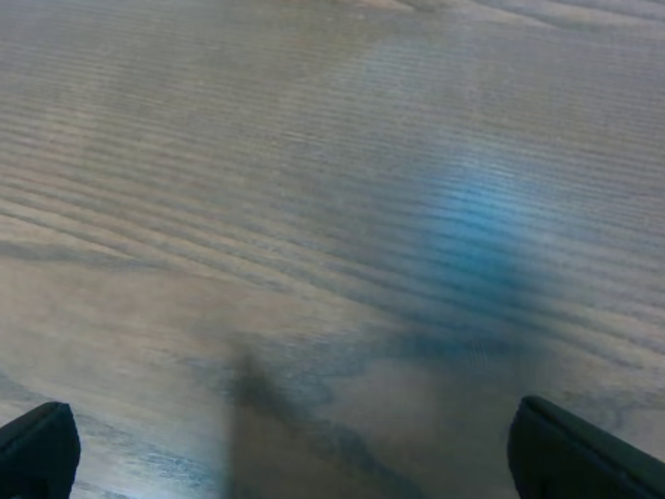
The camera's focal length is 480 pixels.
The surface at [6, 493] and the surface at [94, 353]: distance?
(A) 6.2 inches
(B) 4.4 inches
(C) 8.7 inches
B
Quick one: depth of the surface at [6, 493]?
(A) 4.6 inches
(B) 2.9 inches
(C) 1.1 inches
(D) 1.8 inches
B
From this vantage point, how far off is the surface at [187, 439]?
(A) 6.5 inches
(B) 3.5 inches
A
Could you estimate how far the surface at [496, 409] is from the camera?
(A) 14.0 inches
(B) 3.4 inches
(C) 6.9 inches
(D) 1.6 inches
C
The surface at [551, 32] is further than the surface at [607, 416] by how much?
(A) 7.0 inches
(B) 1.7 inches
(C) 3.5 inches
C
